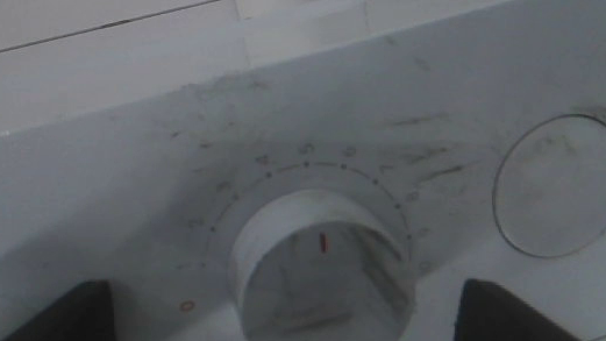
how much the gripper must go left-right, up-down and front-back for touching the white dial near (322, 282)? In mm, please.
Right 8 millimeters, up 11 millimeters and back 1 millimeter.
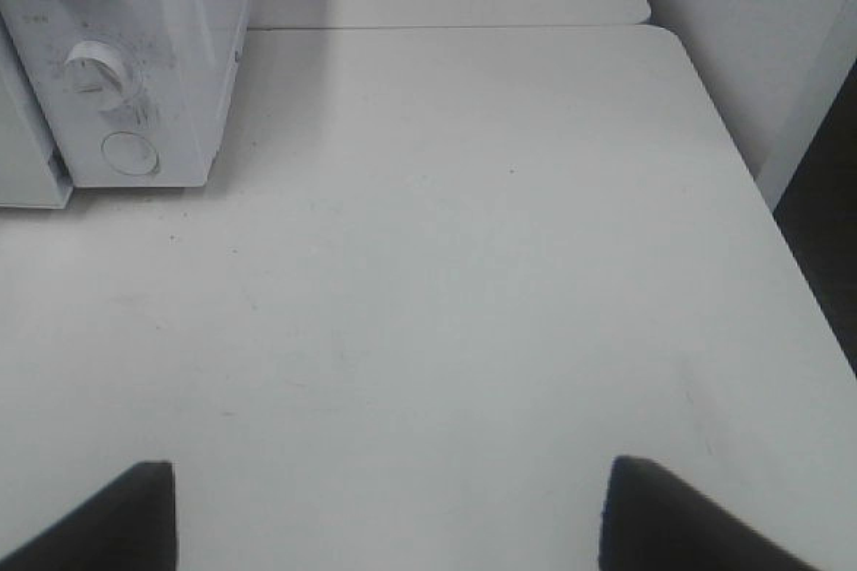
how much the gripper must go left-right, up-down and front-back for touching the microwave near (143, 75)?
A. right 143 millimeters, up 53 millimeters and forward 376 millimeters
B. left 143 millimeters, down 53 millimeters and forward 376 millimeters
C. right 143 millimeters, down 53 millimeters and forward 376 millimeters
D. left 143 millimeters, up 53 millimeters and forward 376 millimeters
D
